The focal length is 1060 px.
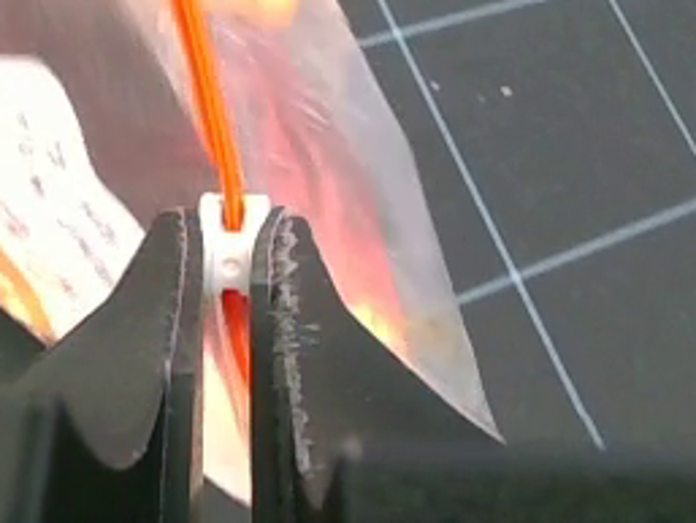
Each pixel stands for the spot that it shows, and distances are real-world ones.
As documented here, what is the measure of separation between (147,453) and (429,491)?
0.128 feet

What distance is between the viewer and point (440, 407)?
0.284ft

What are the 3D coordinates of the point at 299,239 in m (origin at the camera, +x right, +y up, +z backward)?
(-0.006, 0.003, -0.132)

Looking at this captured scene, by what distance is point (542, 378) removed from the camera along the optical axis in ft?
1.286

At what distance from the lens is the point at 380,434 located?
3.11 inches

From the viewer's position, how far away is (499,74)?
0.425 metres

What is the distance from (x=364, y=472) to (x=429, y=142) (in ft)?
1.204

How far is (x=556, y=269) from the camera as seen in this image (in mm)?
407

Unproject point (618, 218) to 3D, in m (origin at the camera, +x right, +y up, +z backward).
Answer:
(0.105, 0.018, -0.425)

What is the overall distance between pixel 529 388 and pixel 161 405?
12.43 inches

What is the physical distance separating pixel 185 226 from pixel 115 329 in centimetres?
3.9

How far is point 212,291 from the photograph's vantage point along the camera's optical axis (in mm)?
139

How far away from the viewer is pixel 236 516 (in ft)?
1.108

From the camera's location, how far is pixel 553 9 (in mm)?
446

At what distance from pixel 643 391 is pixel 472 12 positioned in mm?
159

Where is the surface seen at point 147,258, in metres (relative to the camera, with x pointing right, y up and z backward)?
(-0.023, 0.000, -0.122)

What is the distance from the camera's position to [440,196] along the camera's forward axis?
0.399 m
